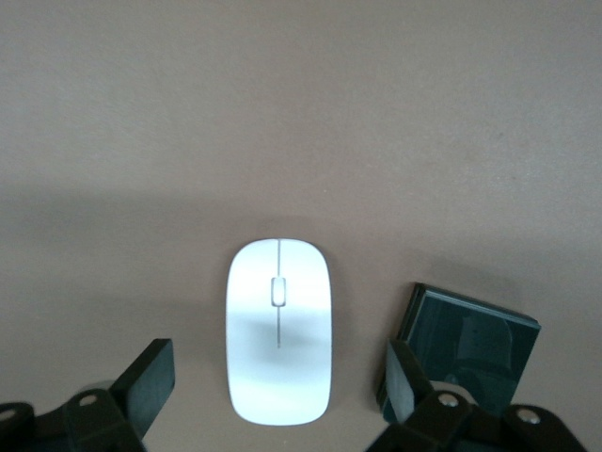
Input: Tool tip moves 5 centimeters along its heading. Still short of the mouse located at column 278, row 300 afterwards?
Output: No.
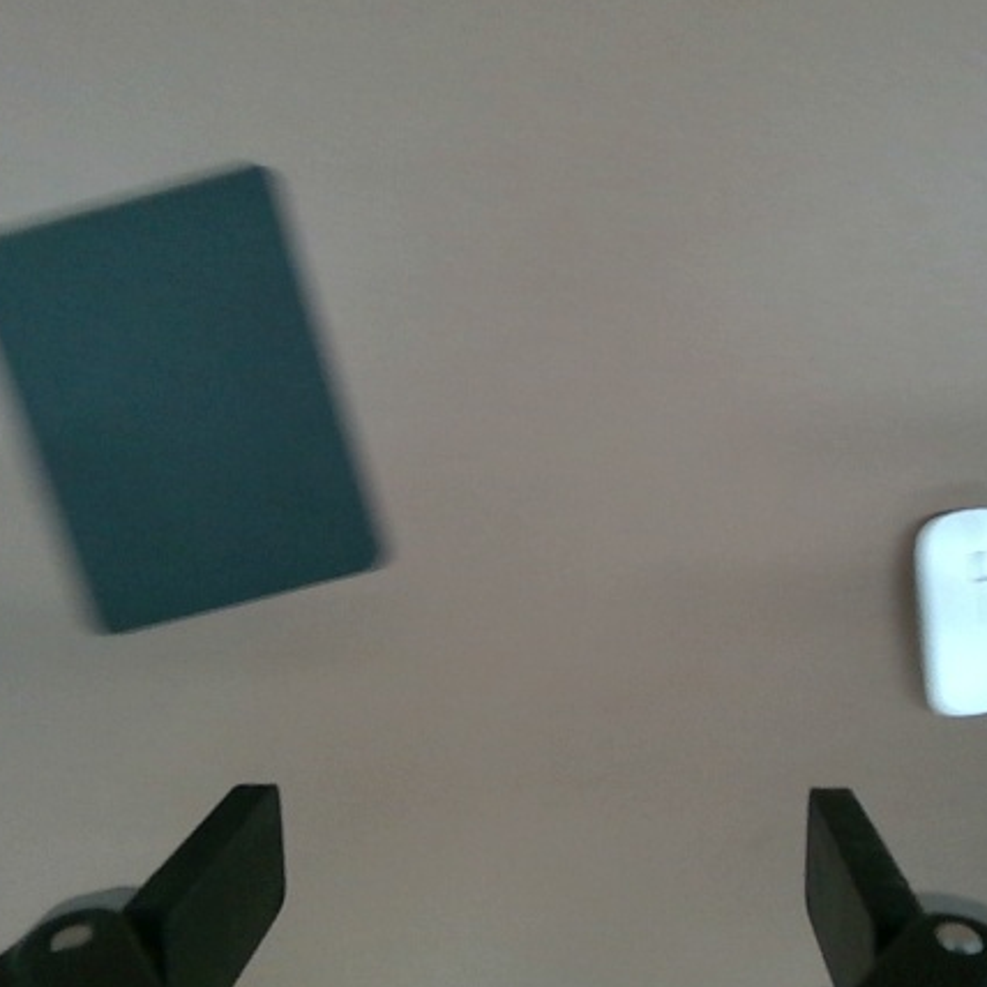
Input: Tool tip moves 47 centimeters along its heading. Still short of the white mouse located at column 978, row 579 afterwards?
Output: No.
